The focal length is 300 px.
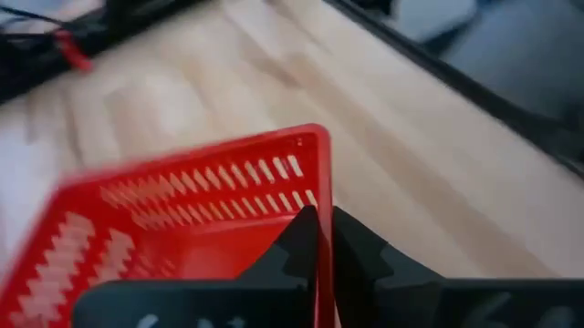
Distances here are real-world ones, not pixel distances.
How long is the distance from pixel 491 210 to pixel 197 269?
0.189 m

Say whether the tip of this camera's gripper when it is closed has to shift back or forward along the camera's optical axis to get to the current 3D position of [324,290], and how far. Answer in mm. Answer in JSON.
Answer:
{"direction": "back", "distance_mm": 27}

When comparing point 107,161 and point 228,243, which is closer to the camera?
point 228,243

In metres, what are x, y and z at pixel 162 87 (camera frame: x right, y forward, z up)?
(-0.138, 0.309, 0.083)

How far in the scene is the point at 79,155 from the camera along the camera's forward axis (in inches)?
10.95

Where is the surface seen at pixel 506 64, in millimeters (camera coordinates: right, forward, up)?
(183, 251, 88)

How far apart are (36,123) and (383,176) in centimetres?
36.0

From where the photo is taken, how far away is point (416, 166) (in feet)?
0.709

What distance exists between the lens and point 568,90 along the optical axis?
0.228 m

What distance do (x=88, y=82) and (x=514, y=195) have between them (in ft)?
1.392

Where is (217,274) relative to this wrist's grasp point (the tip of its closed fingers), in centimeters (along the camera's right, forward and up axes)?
(-5.3, 5.7, -4.2)

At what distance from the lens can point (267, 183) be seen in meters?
0.149

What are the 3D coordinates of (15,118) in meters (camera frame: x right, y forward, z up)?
(-0.308, 0.324, 0.053)

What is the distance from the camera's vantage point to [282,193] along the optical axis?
0.503 feet

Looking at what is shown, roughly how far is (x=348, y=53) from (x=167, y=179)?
0.712ft

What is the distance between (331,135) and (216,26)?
0.217 metres

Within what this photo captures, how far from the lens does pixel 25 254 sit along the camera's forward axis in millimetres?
144

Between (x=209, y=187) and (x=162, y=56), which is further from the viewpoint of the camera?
(x=162, y=56)

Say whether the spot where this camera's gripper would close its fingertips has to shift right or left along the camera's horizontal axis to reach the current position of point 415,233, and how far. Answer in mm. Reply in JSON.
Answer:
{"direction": "right", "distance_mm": 69}

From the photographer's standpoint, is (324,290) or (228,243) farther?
(228,243)

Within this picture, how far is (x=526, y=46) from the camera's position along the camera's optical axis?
260 mm

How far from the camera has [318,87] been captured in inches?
10.77

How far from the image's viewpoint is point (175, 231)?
18.9cm

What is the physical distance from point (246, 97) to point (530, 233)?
0.242 metres

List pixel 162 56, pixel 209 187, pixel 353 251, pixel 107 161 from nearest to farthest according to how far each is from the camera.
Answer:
pixel 353 251 → pixel 209 187 → pixel 107 161 → pixel 162 56

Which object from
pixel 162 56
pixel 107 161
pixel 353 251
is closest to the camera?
pixel 353 251

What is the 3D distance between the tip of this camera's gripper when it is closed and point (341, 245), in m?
0.031
